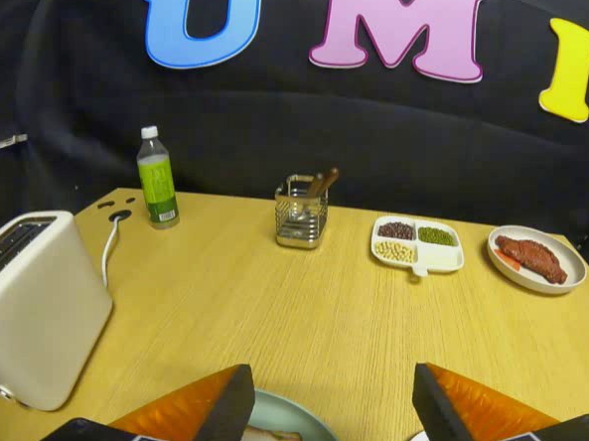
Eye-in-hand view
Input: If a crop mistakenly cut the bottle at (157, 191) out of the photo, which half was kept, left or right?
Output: Right.
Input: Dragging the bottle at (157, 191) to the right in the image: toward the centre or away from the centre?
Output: Toward the centre.
